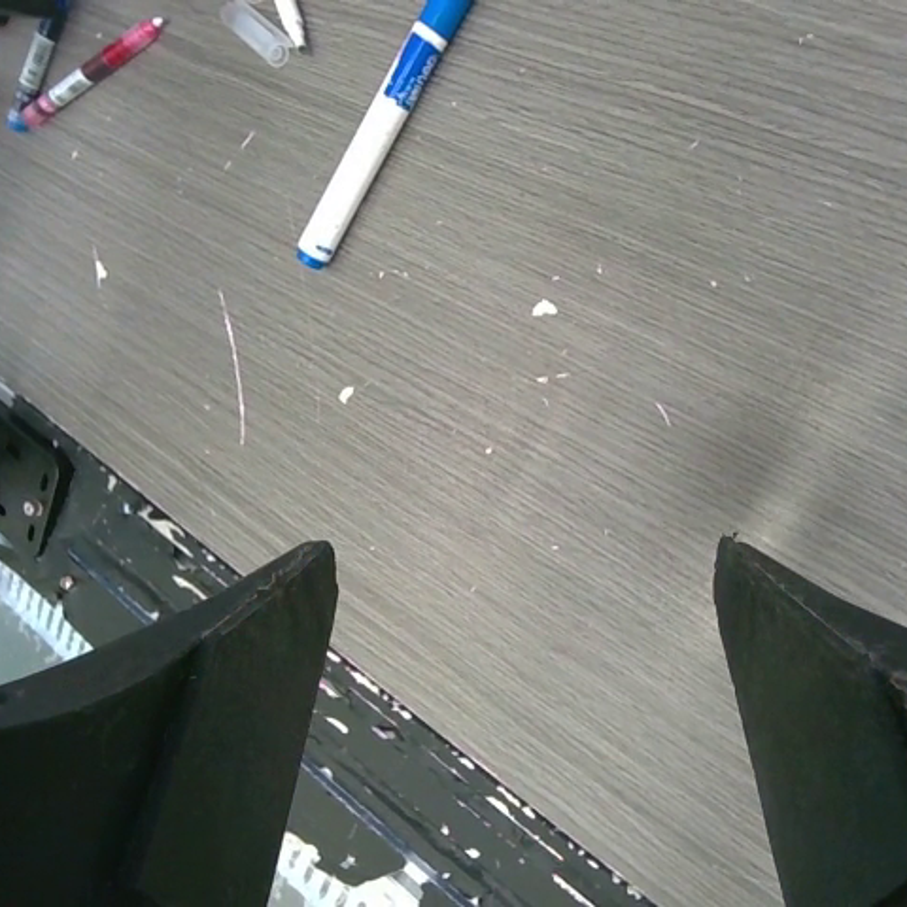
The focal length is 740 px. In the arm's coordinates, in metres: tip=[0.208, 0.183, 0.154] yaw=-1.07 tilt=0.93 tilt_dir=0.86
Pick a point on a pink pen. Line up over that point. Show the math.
Pink pen: pixel (136, 38)
Spot straight below the gripper: (686, 502)
Gap right in the image ≈ -0.285 m
Gap up in the image ≈ 0.232 m
Image right, in the arm's axes = (cos(yaw), sin(yaw)) = (cos(-1.07), sin(-1.07)) = (0.480, -0.877)
Image up, in the arm's axes = (-sin(yaw), cos(yaw)) = (0.877, 0.480)
Move = gap right × image right + gap up × image up = -0.285 × (0.480, -0.877) + 0.232 × (0.877, 0.480) = (0.067, 0.361) m
New position = tip + move = (0.208, 0.183) + (0.067, 0.361) = (0.275, 0.544) m
Length of the move = √(0.067² + 0.361²) = 0.367 m
Already lined up (within 0.02 m)? 0.367 ≥ 0.02, so no
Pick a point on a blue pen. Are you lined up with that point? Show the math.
Blue pen: pixel (322, 231)
Spot straight below the gripper: (686, 502)
Gap right in the image ≈ -0.160 m
Gap up in the image ≈ 0.116 m
Image right, in the arm's axes = (cos(yaw), sin(yaw)) = (cos(-1.07), sin(-1.07)) = (0.480, -0.877)
Image up, in the arm's axes = (-sin(yaw), cos(yaw)) = (0.877, 0.480)
Move = gap right × image right + gap up × image up = -0.160 × (0.480, -0.877) + 0.116 × (0.877, 0.480) = (0.025, 0.196) m
New position = tip + move = (0.208, 0.183) + (0.025, 0.196) = (0.233, 0.379) m
Length of the move = √(0.025² + 0.196²) = 0.198 m
Lined up (within 0.02 m)? 0.198 ≥ 0.02, so no
